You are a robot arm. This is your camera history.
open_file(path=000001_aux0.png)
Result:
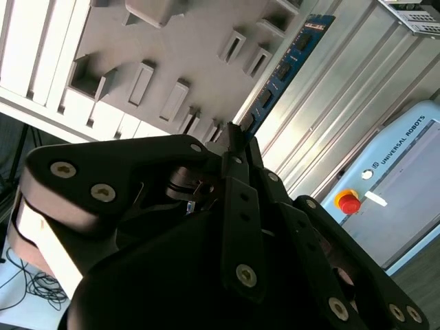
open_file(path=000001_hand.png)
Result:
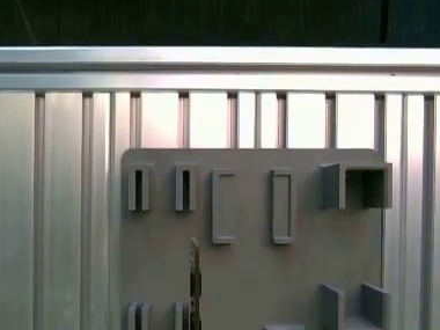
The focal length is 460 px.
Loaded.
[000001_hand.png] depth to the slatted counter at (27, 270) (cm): 35.6
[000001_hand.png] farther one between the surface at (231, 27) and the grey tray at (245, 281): surface at (231, 27)
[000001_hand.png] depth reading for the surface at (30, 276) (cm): 35.6
